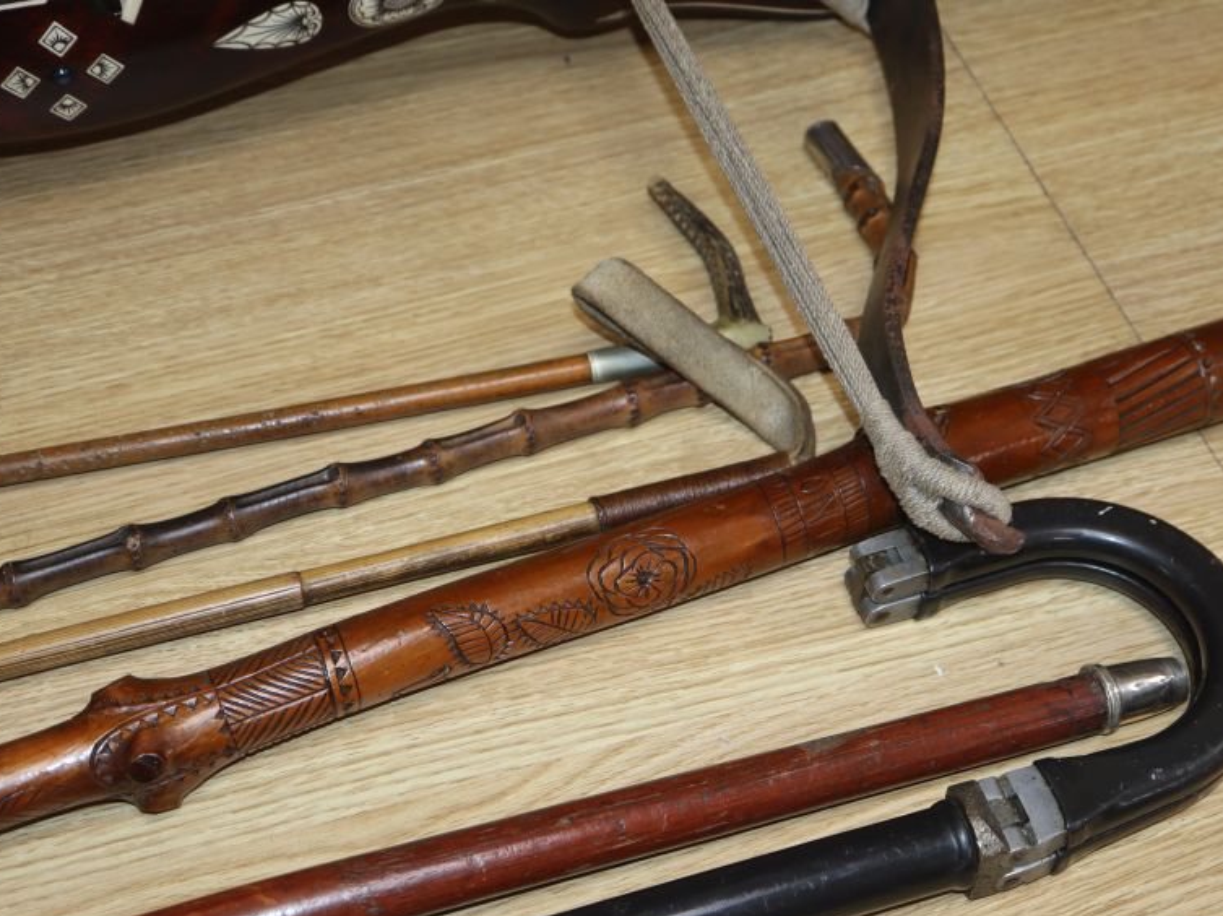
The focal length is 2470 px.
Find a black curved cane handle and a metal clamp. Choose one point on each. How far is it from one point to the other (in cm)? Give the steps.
Black curved cane handle: at (1178, 606), depth ~ 71.1 cm
Metal clamp: at (1011, 829), depth ~ 67.1 cm
Difference in the image plane ~ 8.1 cm
Depth difference = 71.1 - 67.1 = 4.0 cm
Distance = sqrt(difference in the image plane**2 + depth difference**2) = sqrt(8.1**2 + 4.0**2) = 9.0 cm
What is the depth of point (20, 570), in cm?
70.8
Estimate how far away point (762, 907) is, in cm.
65.9
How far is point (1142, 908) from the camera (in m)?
0.697
